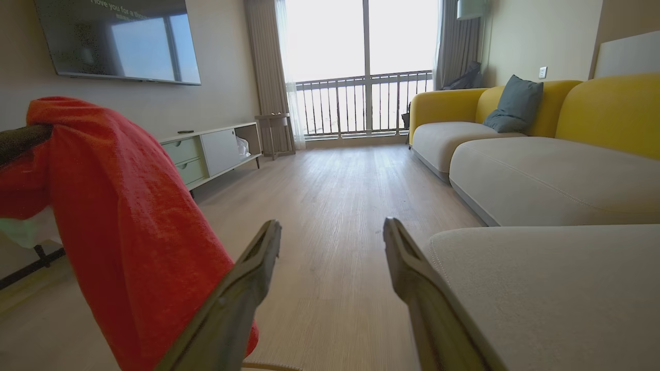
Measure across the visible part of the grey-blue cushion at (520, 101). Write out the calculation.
Real size ≈ 34.5 cm
Edges: (502, 132), (532, 82)
Apparent size = sqrt((532 - 502)^2 + (132 - 82)^2) = 58 px
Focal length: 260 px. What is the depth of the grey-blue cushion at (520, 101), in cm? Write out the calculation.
Depth = focal length * real size / apparent size = 260 * 34.5 / 58 = 154.7 cm
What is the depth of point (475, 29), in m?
3.227
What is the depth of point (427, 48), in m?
3.570
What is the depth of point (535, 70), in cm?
211.1
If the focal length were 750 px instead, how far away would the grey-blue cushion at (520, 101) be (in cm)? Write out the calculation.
Depth = focal length * real size / apparent size = 750 * 34.5 / 58 = 446.1 cm
